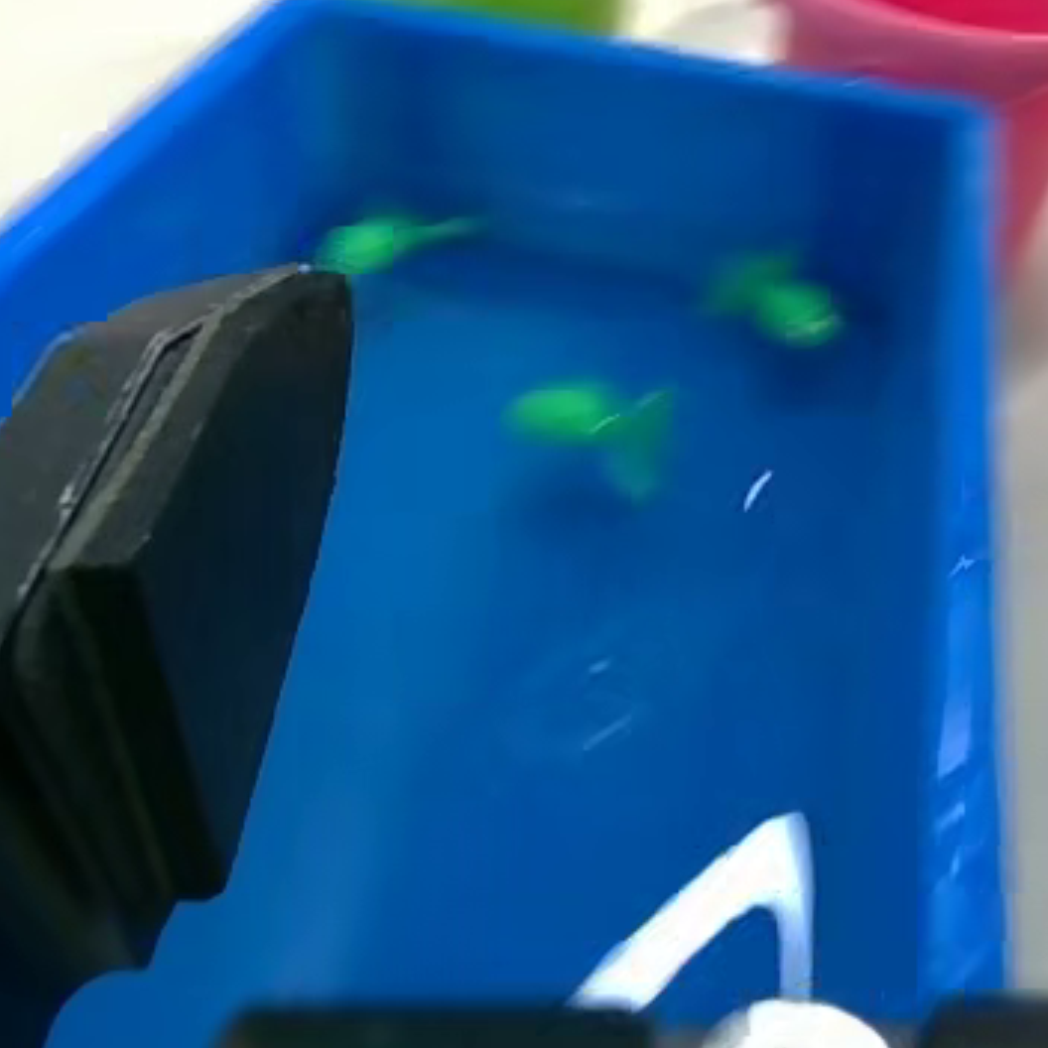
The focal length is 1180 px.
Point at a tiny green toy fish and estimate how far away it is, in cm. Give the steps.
Pixel: (582, 415)
Edge pixels: (514, 426), (661, 448)
Span in pixels = sqrt((661 - 514)**2 + (448 - 426)**2) = 149 px
Physical span ~ 3.6 cm
Depth = focal length * physical span / span in pixels = 1180 * 3.6 / 149 = 28.5 cm
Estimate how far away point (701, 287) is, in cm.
33.7
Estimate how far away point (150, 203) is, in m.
0.26
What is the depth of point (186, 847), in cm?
6.8
